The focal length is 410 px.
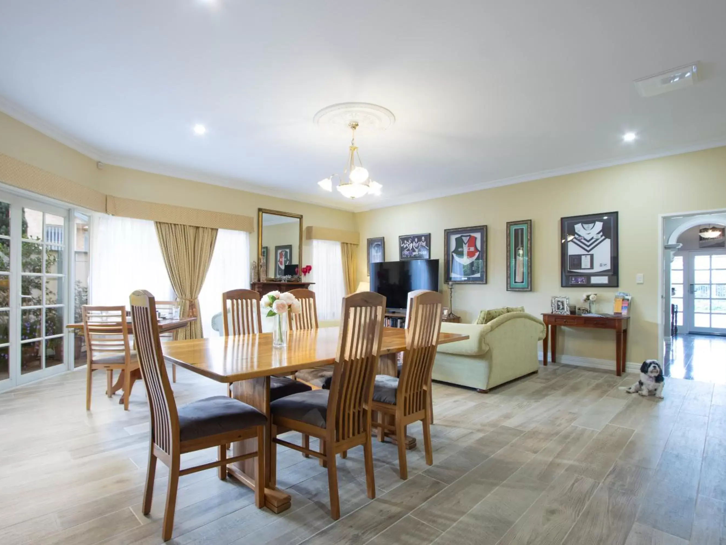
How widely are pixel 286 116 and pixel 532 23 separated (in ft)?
7.08

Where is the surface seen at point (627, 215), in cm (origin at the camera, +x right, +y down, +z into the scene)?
(320, -69, 513)

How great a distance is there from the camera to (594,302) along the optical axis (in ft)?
17.5

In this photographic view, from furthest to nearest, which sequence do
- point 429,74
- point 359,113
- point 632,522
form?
point 359,113, point 429,74, point 632,522

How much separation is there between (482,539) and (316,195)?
6.01m

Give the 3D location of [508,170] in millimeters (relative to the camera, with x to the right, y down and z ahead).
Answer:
(1956, -1374, 5687)

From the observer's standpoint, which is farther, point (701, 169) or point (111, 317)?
point (701, 169)

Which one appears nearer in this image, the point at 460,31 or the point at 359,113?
the point at 460,31

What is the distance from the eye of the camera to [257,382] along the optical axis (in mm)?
2120

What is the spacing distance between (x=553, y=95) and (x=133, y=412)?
427cm

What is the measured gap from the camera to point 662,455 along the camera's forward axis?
265cm

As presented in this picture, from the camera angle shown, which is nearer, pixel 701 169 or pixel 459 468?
pixel 459 468

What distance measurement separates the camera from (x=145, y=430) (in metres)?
2.91

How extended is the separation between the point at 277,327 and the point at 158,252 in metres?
3.79

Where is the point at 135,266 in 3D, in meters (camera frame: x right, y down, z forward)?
(-2.88, -0.08, 5.16)

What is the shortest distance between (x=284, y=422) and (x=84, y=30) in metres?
2.64

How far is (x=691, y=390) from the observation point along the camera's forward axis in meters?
4.25

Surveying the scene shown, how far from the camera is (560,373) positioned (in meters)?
4.98

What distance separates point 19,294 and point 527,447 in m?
4.68

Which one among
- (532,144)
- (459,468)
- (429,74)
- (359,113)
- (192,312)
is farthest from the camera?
(192,312)

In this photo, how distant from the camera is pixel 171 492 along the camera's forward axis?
1.72 meters

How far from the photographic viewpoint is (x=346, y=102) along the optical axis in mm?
3538

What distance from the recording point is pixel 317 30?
2564 mm
